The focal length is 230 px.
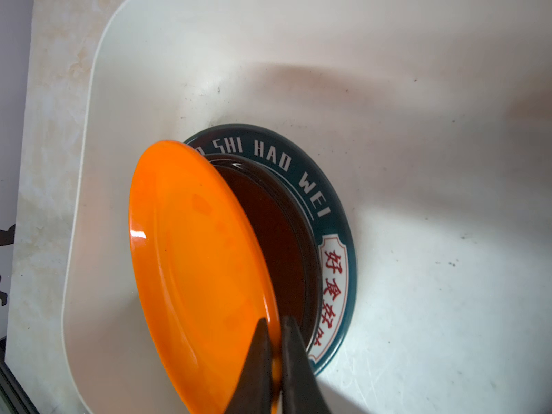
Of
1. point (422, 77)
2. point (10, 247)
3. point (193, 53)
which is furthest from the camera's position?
point (10, 247)

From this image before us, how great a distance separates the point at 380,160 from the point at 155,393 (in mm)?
223

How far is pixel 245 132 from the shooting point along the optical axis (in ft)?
0.514

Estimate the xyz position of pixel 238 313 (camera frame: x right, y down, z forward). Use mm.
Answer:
(-22, 57, 136)

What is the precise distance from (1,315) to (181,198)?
2.023 ft

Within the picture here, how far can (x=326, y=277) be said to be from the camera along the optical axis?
147mm

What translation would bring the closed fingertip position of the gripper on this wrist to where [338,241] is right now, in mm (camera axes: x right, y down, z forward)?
(37, -28, 42)

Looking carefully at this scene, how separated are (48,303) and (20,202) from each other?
6.56 inches

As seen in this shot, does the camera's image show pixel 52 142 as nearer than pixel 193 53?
No

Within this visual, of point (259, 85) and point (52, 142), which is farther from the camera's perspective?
point (52, 142)

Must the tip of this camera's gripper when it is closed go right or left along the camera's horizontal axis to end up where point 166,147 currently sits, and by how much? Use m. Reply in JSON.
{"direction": "left", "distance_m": 0.058}

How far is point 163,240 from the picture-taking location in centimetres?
17.0

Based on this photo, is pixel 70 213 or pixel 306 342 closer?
pixel 306 342

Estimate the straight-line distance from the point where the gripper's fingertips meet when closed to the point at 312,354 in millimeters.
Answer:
71

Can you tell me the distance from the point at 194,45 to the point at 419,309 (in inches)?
8.75

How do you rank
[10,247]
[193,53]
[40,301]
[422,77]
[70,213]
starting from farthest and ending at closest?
[10,247] → [40,301] → [70,213] → [193,53] → [422,77]

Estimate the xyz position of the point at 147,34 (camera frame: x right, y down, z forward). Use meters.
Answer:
(-0.085, -0.107, 0.149)

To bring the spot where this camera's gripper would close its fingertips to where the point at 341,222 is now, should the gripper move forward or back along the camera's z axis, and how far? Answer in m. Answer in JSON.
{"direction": "forward", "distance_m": 0.039}

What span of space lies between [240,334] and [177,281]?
0.062 meters

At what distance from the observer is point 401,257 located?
14.1cm

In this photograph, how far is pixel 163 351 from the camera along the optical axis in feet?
0.549

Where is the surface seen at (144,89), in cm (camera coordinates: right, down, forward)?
(-9.9, -8.3, 17.2)

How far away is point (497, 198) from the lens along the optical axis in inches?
4.68

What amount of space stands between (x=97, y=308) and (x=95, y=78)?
0.167 m

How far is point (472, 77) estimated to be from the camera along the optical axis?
0.118 m

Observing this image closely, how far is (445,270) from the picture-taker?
13.2 centimetres

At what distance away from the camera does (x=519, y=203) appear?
0.379ft
